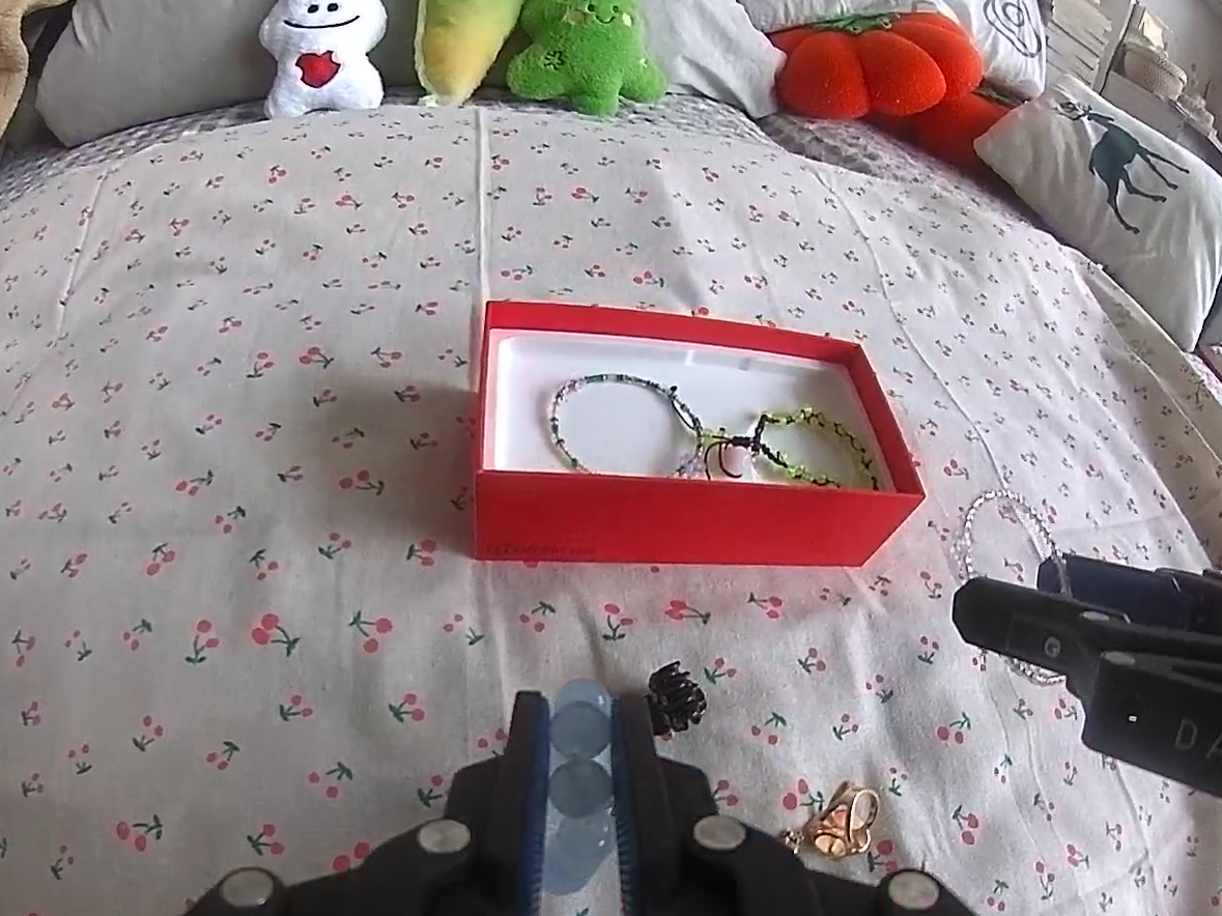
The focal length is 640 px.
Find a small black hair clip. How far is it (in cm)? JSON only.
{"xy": [675, 694], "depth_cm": 21.3}
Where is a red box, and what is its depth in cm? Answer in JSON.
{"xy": [526, 516], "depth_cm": 22.7}
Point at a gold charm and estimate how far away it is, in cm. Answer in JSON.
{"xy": [842, 834], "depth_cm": 20.1}
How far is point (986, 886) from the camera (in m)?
0.18
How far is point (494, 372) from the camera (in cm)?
24.9
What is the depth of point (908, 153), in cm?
64.6
